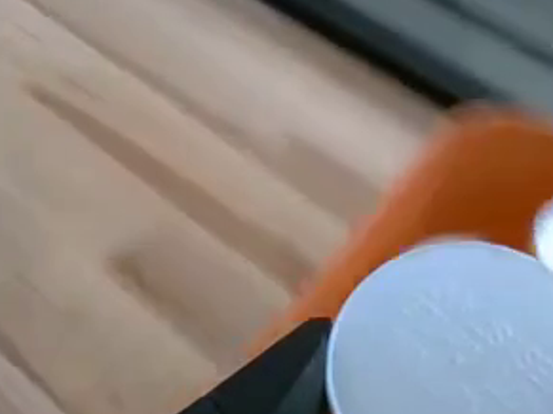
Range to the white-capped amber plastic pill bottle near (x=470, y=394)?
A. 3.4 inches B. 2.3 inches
A. 3.4 inches
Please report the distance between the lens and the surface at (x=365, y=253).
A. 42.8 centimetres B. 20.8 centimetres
B. 20.8 centimetres
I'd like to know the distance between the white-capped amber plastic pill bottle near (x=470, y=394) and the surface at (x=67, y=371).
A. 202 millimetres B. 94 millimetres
A. 202 millimetres
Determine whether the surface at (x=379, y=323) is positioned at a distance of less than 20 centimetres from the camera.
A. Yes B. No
A. Yes
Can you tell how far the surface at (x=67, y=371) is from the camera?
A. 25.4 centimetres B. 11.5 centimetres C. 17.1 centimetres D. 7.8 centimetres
A. 25.4 centimetres
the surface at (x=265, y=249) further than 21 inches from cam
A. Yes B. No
B. No
